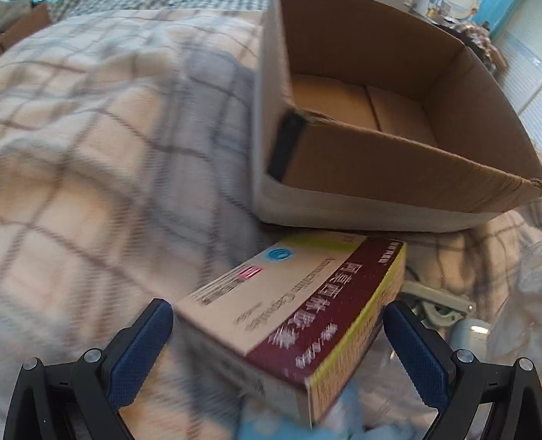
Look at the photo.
Of pixel x=223, y=209 and the maroon-and-yellow medicine carton at x=304, y=319, which has the smaller depth? -> maroon-and-yellow medicine carton at x=304, y=319
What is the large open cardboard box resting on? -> A plaid cloth
How far does pixel x=115, y=81 lie from the point of view of this shot? Answer in centimetres. Round it. Digits only. -> 16
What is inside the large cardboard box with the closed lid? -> The large cardboard box isn't closed; its top is open and it looks empty inside.
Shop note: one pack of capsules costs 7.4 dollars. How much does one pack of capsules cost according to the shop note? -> One pack of capsules costs 7.4 dollars.
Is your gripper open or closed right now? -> Your gripper is open, with its two fingers spread apart.
Work out how far the maroon-and-yellow medicine carton at x=304, y=319 is from pixel x=266, y=220. Answer in centimetres. Round it. Digits only. -> 8
Find the depth of pixel x=266, y=220. Answer in centimetres. Round it. Digits only. -> 15
